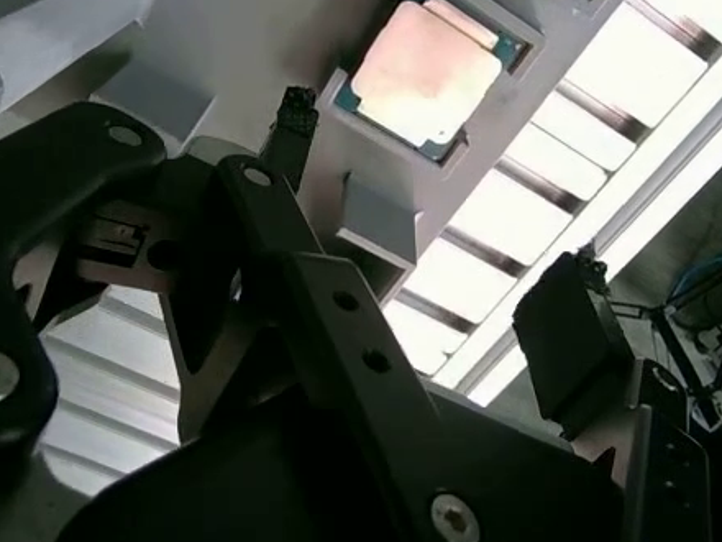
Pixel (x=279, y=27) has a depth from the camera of 9.2 in.
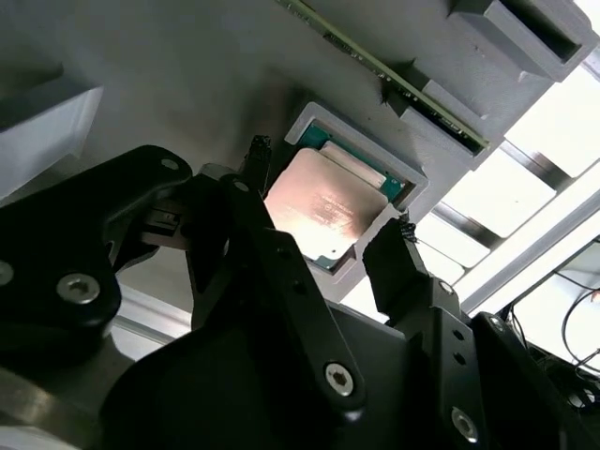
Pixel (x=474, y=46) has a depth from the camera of 5.1 in.
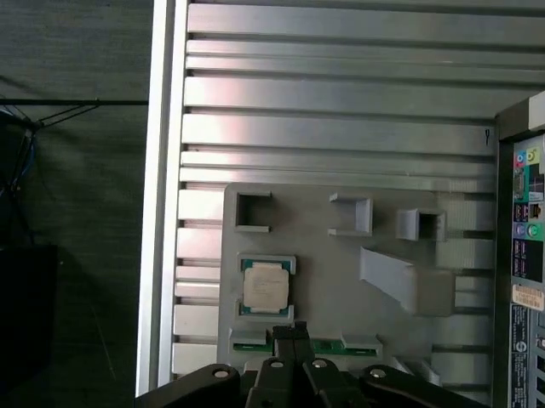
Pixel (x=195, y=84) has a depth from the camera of 14.0 in.
